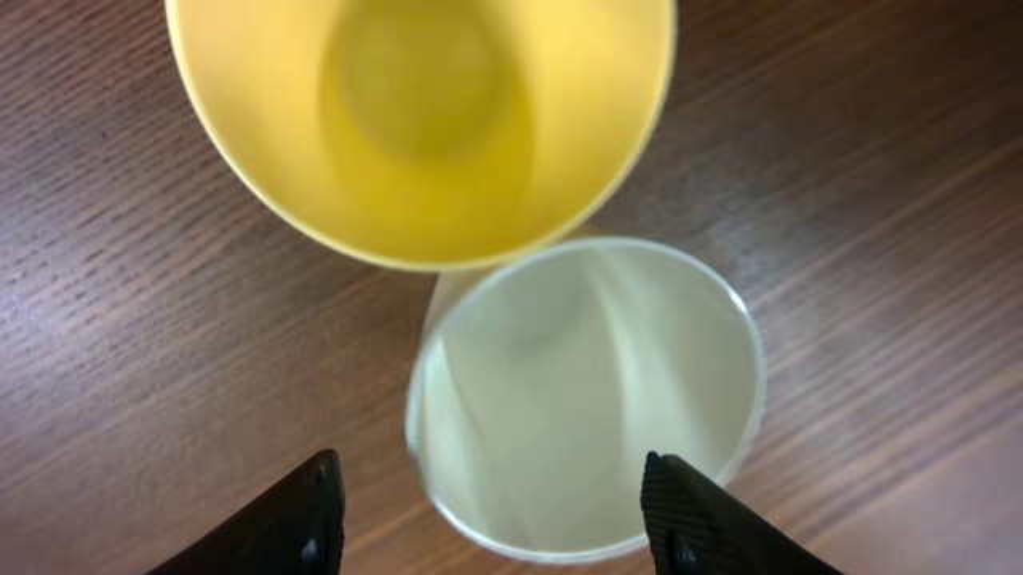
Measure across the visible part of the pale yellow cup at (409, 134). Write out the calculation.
Real span ~ 7.0 cm
Edge pixels: (211, 134), (648, 134)
Span in the image = 648 - 211 = 437 px
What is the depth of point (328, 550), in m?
0.085
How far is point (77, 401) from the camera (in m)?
0.171
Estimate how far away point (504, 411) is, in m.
0.168
